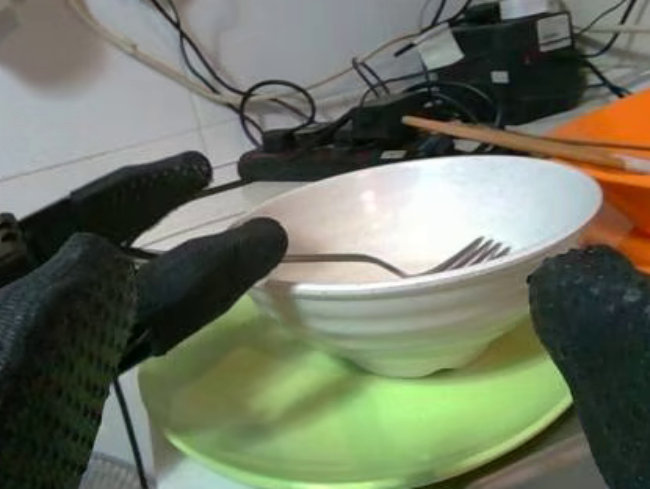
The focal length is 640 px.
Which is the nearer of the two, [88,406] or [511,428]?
[88,406]

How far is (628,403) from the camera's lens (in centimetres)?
7.7

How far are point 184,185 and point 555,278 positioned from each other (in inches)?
7.43

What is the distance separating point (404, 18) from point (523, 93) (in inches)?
9.09

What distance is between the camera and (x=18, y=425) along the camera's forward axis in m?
0.063

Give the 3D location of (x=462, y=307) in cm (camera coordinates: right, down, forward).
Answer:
(4.5, 2.1, 21.1)

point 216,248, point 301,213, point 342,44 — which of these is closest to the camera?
point 216,248

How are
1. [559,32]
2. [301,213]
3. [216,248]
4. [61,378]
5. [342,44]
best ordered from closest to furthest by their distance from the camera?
[61,378], [216,248], [301,213], [559,32], [342,44]

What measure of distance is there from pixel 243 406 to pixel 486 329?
108mm

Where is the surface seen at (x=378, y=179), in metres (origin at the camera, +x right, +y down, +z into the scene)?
(0.028, -0.035, 0.340)

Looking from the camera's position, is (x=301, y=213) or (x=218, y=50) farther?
(x=218, y=50)

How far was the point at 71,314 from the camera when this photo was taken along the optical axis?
76 millimetres

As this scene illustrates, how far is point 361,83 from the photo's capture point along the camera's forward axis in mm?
814

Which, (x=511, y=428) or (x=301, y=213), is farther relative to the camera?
(x=301, y=213)

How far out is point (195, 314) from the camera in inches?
7.69

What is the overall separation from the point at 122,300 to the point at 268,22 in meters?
0.728

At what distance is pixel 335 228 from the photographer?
330 mm

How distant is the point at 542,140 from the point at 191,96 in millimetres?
528

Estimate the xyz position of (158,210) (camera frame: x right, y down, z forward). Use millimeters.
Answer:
(-67, -14, 248)

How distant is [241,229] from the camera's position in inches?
8.56

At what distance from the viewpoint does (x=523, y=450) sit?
216 millimetres

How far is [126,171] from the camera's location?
0.240 m
